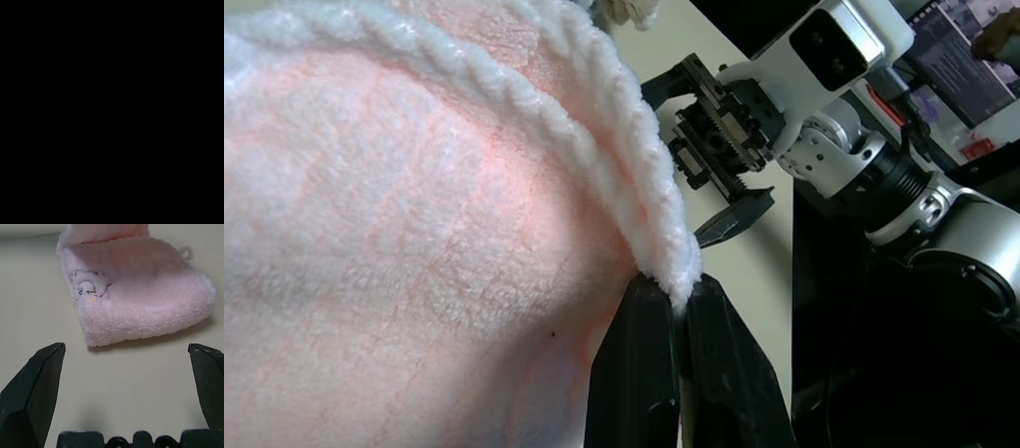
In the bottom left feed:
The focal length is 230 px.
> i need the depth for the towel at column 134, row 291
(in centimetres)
I'd say 21.4 centimetres.
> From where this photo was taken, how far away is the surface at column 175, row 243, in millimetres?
Close to 346 millimetres.
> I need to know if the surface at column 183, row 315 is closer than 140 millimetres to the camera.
Nope
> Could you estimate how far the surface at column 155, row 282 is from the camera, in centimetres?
Close to 22.3 centimetres.
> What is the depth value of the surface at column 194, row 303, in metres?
0.207 metres.
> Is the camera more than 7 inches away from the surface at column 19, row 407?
Nope
